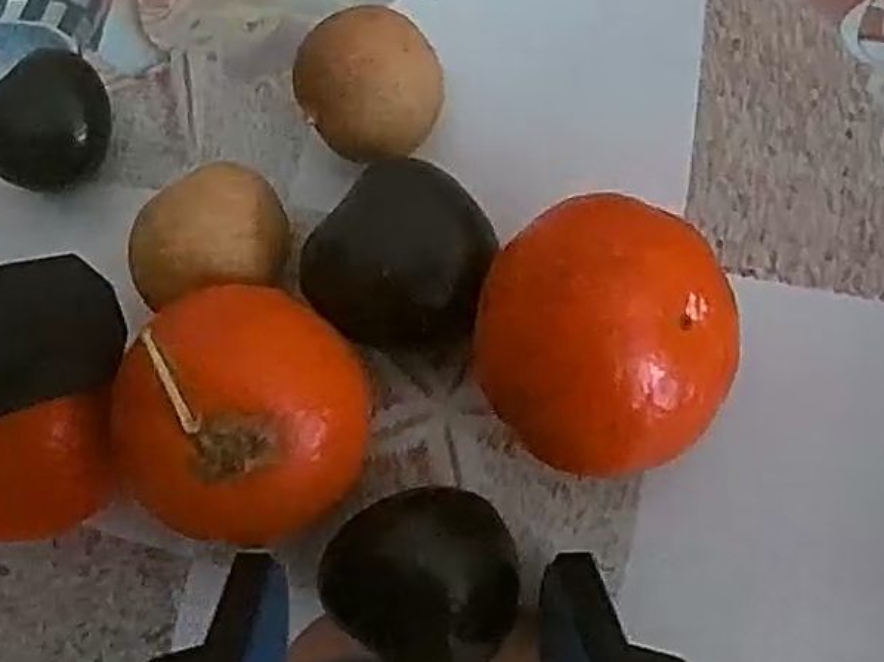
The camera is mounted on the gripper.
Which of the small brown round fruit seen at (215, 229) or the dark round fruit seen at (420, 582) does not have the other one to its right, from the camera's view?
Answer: The dark round fruit
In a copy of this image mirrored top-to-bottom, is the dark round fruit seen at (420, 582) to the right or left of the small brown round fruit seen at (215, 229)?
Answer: Right
